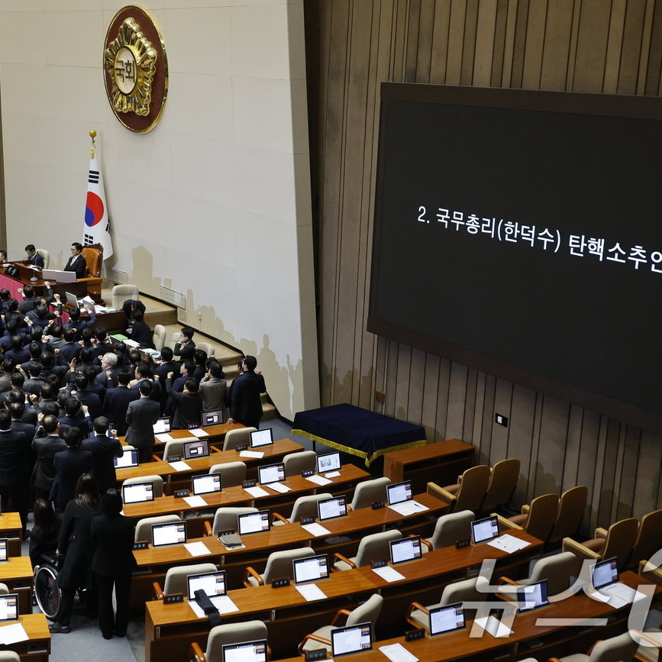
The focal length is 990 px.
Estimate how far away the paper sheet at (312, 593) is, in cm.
691.4
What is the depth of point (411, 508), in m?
8.547
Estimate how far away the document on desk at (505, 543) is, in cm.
784.0
